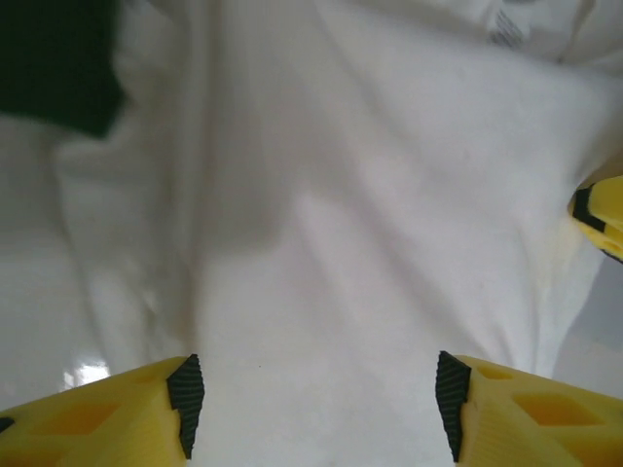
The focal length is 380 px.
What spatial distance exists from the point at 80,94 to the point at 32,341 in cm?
7.4

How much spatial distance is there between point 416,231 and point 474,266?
52 mm

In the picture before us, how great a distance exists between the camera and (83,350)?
0.122 meters

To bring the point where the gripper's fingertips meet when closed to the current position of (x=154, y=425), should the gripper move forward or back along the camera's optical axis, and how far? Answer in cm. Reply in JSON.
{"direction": "back", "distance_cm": 2.4}

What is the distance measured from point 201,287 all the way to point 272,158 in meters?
0.052

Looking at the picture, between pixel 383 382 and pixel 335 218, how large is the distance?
0.321 feet

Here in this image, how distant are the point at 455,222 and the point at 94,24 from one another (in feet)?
0.539

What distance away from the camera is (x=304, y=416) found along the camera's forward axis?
0.178 metres

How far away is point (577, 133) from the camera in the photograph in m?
0.214

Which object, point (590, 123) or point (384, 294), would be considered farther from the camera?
point (590, 123)

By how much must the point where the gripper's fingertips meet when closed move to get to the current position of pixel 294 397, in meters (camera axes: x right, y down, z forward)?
(-0.009, 0.039, 0.078)

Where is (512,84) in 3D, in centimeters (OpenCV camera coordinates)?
(9.6, -7.1, 18.2)

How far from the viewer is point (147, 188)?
11.8 cm

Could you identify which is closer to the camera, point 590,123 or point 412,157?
point 412,157

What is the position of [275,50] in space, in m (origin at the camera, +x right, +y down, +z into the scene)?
(-0.012, -0.059, 0.124)

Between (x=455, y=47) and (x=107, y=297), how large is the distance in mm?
162

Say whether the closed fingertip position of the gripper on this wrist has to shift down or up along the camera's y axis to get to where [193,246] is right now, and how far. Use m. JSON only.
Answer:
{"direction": "up", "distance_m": 0.030}

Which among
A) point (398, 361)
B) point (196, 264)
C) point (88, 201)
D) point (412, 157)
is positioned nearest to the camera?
point (88, 201)

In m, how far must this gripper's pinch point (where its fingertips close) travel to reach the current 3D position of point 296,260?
0.063

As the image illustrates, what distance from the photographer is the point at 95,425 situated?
0.223 feet

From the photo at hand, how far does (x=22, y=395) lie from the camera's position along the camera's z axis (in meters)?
0.117

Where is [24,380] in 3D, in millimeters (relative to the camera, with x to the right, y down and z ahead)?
(-88, 45, 116)

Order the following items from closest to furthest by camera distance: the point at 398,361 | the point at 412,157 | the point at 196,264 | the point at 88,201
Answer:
the point at 88,201
the point at 196,264
the point at 412,157
the point at 398,361

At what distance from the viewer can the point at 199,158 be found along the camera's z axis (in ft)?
0.401

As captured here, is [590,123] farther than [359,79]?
Yes

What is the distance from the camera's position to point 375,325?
0.183 m

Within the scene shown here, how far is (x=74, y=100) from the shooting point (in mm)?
100
